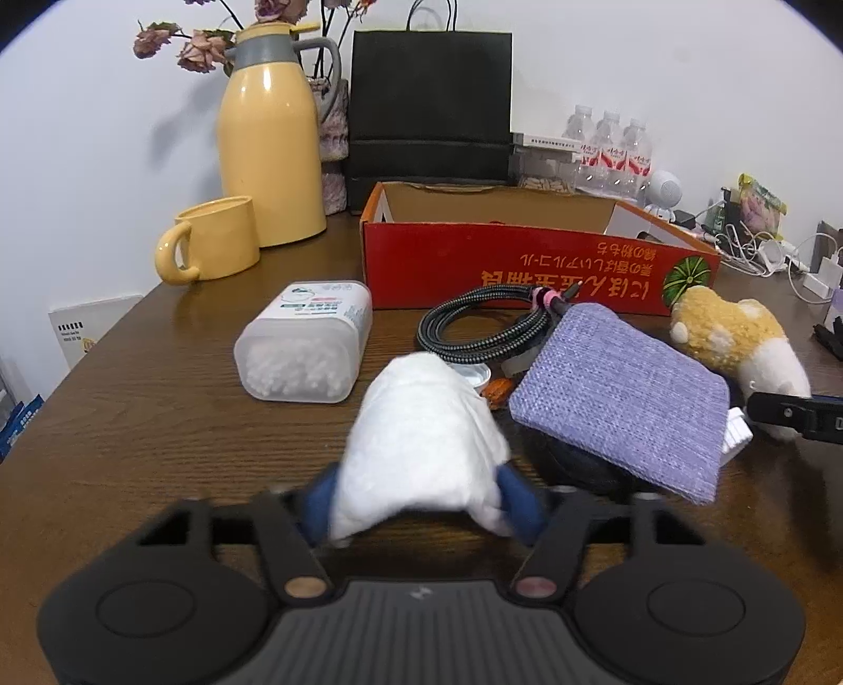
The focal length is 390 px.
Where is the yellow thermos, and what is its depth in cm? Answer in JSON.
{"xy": [269, 137], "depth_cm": 37.6}
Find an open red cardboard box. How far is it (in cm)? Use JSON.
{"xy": [527, 258], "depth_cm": 27.7}
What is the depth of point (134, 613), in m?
0.042
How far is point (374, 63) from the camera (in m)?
0.452
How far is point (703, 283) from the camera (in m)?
0.289
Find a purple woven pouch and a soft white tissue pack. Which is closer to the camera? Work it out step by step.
Purple woven pouch: pixel (622, 401), depth ≈ 15.1 cm
Soft white tissue pack: pixel (422, 438), depth ≈ 13.0 cm
Depths: 13.0 < 15.1
Closer to the camera: soft white tissue pack
